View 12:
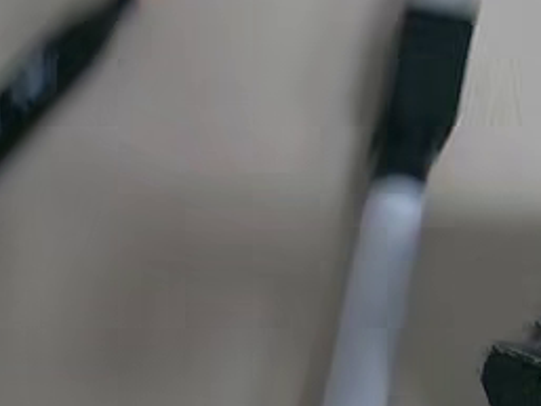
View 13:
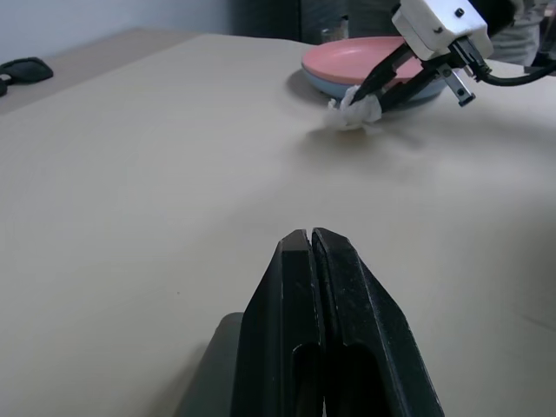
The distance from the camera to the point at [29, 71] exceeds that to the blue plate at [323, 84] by 12.4 cm.
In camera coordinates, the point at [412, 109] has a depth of 36.1 cm.
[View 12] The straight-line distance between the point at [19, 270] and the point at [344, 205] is 5.4 cm.
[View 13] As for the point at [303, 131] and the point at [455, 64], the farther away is the point at [303, 131].
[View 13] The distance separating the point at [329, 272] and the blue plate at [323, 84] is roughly 34.6 cm.
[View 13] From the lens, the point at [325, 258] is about 7.6 cm away.
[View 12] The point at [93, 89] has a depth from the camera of 14.4 cm.
